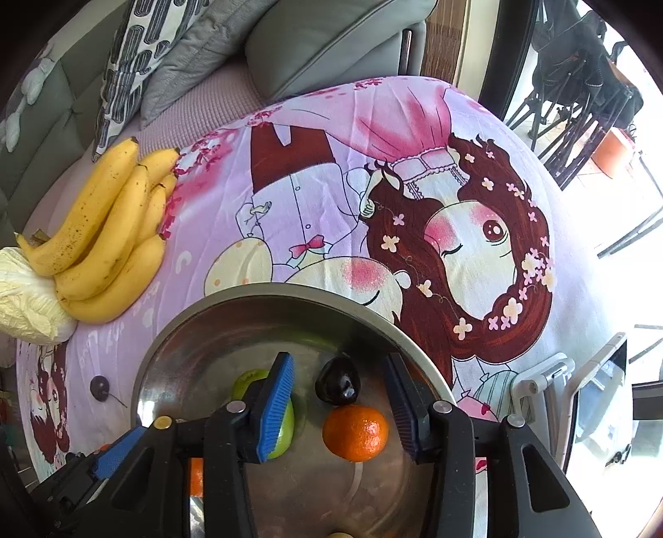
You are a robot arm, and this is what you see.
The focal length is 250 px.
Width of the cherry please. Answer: 2.5 cm
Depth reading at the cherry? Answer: 13.5 cm
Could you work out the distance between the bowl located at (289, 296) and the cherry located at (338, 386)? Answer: 5.8 cm
